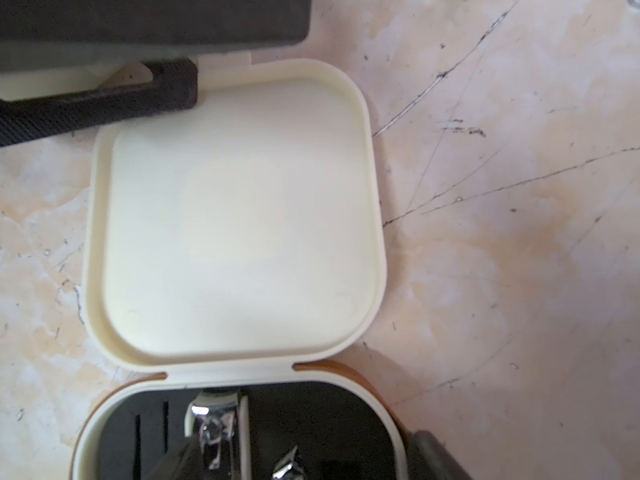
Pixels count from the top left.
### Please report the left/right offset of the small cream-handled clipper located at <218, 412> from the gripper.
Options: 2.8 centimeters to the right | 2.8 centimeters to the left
2.8 centimeters to the left

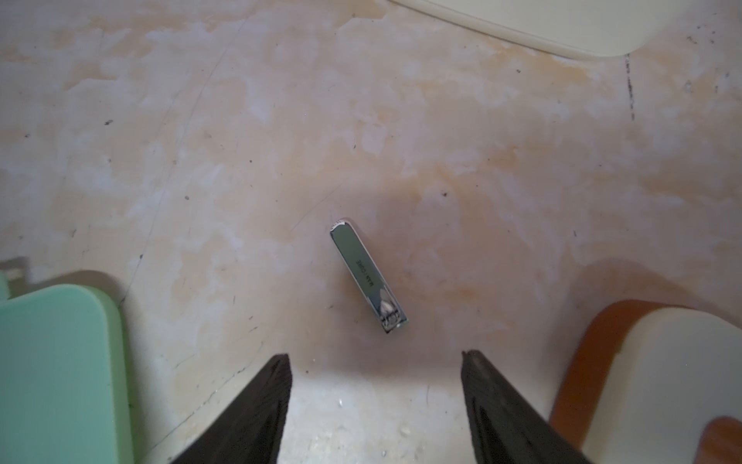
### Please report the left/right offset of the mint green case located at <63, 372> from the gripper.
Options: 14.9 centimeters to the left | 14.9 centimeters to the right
14.9 centimeters to the left

